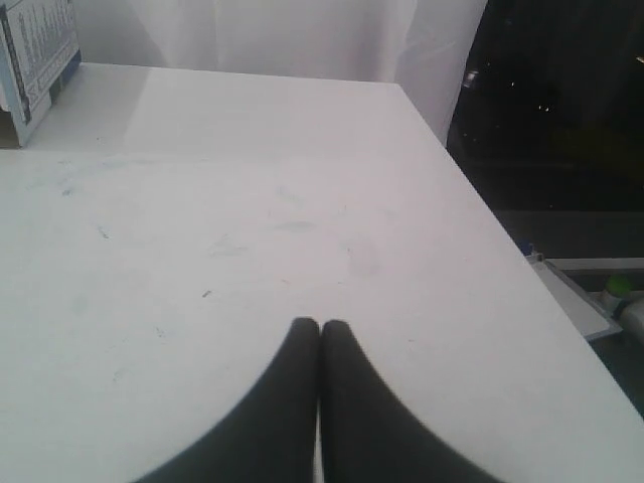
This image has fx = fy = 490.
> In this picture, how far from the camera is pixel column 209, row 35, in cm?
73.2 centimeters
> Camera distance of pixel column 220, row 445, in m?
0.066 meters
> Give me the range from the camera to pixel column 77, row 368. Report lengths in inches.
11.3 inches
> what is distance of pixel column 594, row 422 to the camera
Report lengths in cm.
28.7 centimeters
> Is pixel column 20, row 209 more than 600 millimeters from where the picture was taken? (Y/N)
N
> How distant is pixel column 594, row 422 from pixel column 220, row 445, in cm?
29.2 centimeters
